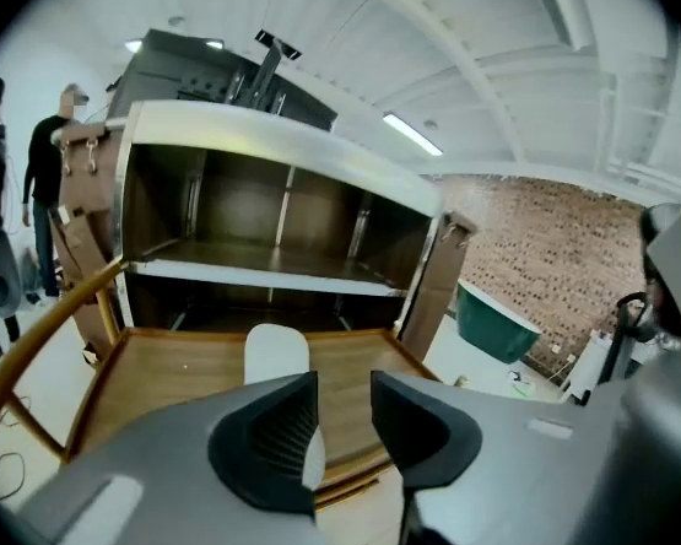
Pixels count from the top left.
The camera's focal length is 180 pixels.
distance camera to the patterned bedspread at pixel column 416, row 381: Not visible.
the spot at column 353, row 413 depth value: 253 millimeters.
can see the shelf: Yes.
the spot at column 487, row 149 vs the spot at column 259, row 225 nearer: The spot at column 259, row 225.
